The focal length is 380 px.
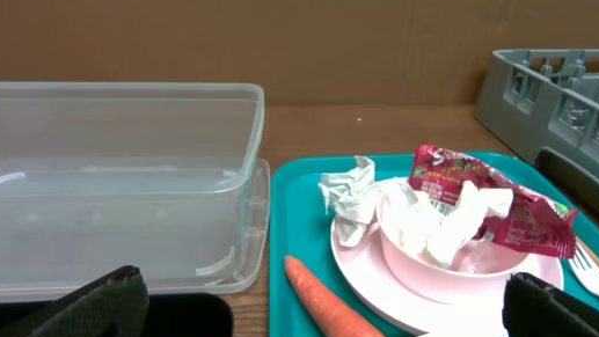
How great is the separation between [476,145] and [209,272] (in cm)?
38.4

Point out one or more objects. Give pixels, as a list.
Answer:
- small bowl (464,257)

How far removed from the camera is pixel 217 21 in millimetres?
546

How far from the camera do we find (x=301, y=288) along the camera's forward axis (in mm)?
284

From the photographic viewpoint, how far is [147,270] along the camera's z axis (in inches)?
12.15

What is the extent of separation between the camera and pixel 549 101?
16.58 inches

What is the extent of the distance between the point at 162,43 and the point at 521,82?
50.8 centimetres

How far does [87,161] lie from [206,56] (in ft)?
0.76

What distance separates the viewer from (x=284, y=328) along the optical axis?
264mm

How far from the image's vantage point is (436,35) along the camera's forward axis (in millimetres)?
557

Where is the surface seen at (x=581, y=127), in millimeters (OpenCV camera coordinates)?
(309, -44, 387)

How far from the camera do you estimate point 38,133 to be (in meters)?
0.42

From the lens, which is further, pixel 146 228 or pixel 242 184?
pixel 146 228

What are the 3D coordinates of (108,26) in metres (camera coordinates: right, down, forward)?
(-0.273, -0.205, 0.549)

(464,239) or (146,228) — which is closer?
(464,239)

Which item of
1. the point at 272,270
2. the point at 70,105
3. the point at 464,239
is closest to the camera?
the point at 464,239

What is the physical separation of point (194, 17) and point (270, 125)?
0.623 feet

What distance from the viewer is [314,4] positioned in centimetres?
53.4
